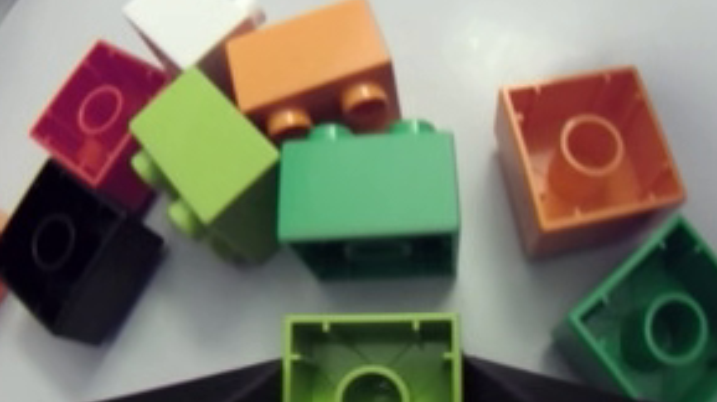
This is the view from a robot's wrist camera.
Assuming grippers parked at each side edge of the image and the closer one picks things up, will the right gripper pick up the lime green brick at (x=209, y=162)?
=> No
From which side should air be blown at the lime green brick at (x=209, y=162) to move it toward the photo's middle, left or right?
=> Left
